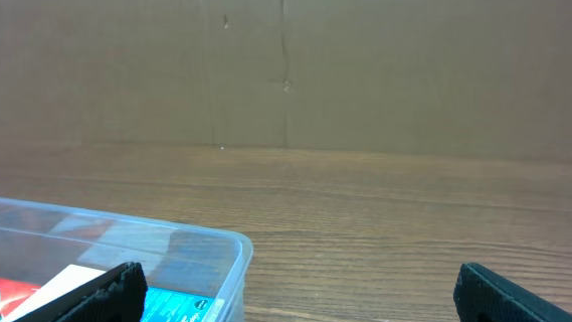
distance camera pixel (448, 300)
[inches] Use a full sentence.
Relative to the camera, pixel (448, 300) sits at a depth of 12.1in.
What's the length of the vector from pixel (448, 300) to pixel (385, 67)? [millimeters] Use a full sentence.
Pixel (385, 67) lies at a distance from pixel (448, 300) of about 382mm.
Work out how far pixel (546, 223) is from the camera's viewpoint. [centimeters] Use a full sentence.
Looking through the camera, pixel (546, 223) is about 40.7cm away.
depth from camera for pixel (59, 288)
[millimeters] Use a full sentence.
From where the picture was taken, pixel (59, 288) is about 285mm away.
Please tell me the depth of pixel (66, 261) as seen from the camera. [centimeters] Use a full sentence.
Pixel (66, 261) lies at roughly 32.5cm from the camera.
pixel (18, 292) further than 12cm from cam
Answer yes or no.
yes
